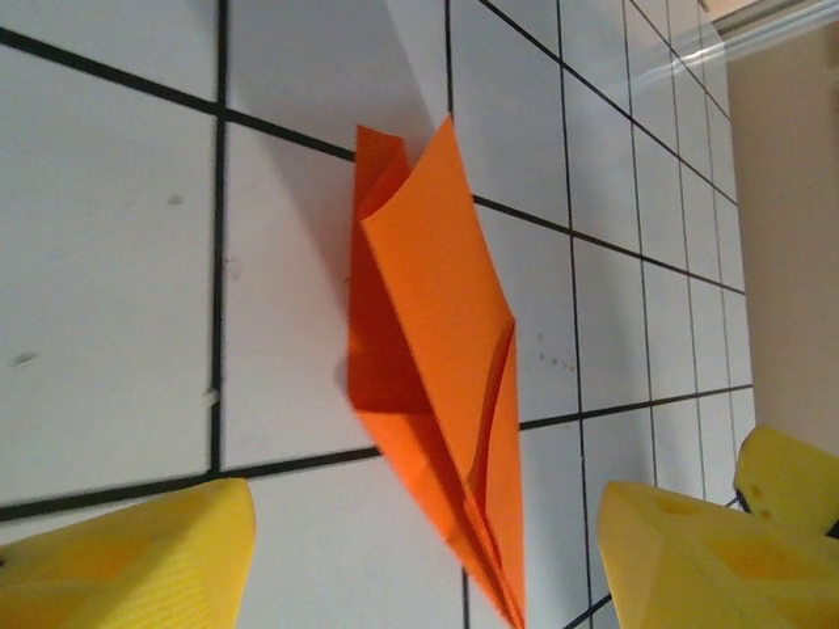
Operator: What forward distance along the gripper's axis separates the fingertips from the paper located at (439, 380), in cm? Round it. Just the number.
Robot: 7
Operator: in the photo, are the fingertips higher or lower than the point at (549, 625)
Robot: higher
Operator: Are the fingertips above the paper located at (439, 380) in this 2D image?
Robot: no
